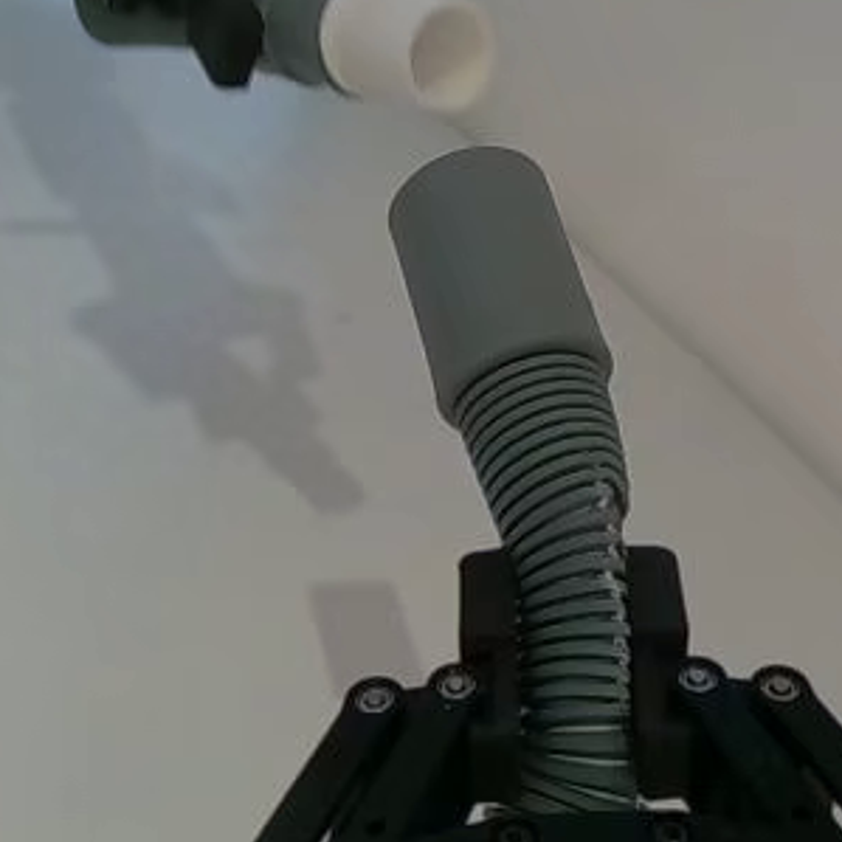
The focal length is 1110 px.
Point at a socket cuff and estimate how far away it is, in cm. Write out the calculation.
Position in the image: (497, 274)
Opposite edges: (411, 304), (570, 248)
Size in pixels = √((570 − 411)² + (304 − 248)²) = 169 px
Actual size ≈ 2.8 cm
Distance from the camera = focal length × actual size / size in pixels = 1110 × 2.8 / 169 = 18.4 cm
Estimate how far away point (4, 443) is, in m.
0.387
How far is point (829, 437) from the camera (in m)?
0.564
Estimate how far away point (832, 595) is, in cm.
46.7
